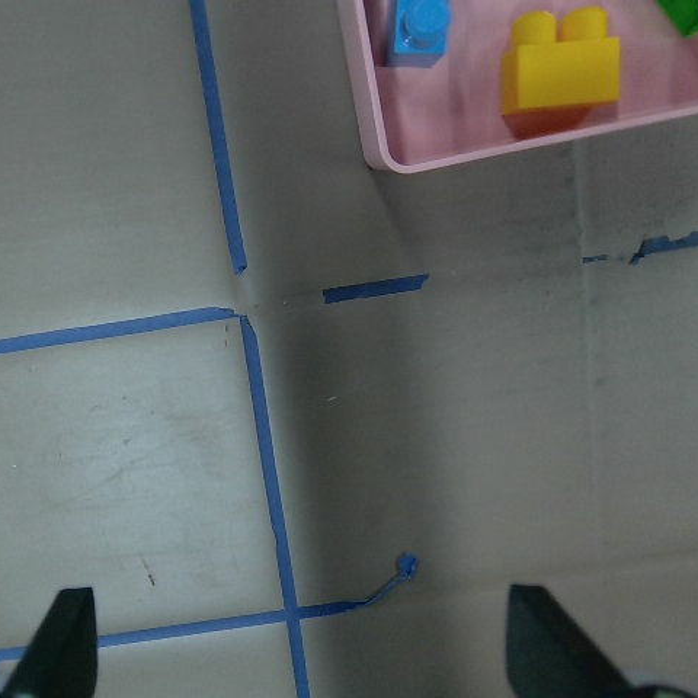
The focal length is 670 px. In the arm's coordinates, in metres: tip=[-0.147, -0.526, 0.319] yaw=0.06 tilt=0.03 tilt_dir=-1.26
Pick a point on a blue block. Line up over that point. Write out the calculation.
Blue block: pixel (420, 22)
Going straight down, the gripper lands at: (269, 368)
Error right in the picture: about 0.090 m
Error up in the picture: about 0.211 m
Picture right, in the arm's axes = (cos(yaw), sin(yaw)) = (cos(0.06), sin(0.06)) = (0.998, 0.060)
Picture up, in the arm's axes = (-sin(yaw), cos(yaw)) = (-0.060, 0.998)
Move = error right * picture right + error up * picture up = 0.090 * (0.998, 0.060) + 0.211 * (-0.060, 0.998) = (0.077, 0.216) m
Target = tip + move = (-0.147, -0.526) + (0.077, 0.216) = (-0.070, -0.310) m
Length of the move = sqrt(0.077^2 + 0.216^2) = 0.229 m
Lined up to begin with (within 0.02 m)? 0.229 >= 0.02, so no
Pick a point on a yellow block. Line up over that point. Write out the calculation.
Yellow block: pixel (547, 73)
Going straight down, the gripper lands at: (269, 368)
Error right in the picture: about 0.176 m
Error up in the picture: about 0.188 m
Picture right, in the arm's axes = (cos(yaw), sin(yaw)) = (cos(0.06), sin(0.06)) = (0.998, 0.060)
Picture up, in the arm's axes = (-sin(yaw), cos(yaw)) = (-0.060, 0.998)
Move = error right * picture right + error up * picture up = 0.176 * (0.998, 0.060) + 0.188 * (-0.060, 0.998) = (0.164, 0.198) m
Target = tip + move = (-0.147, -0.526) + (0.164, 0.198) = (0.017, -0.328) m
Length of the move = sqrt(0.164^2 + 0.198^2) = 0.257 m
Lined up to begin with (within 0.02 m)? 0.257 >= 0.02, so no
